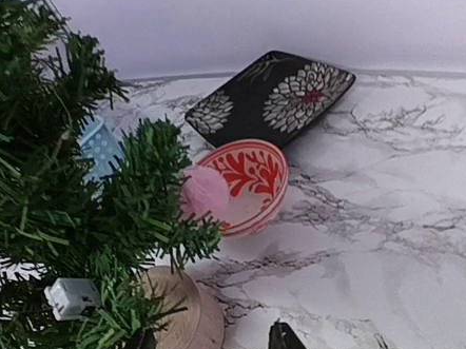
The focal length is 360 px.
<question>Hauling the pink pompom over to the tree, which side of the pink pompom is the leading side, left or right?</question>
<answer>Left.</answer>
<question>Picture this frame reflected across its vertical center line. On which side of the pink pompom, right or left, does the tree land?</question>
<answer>Right.</answer>
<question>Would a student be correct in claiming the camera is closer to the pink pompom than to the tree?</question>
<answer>No.</answer>
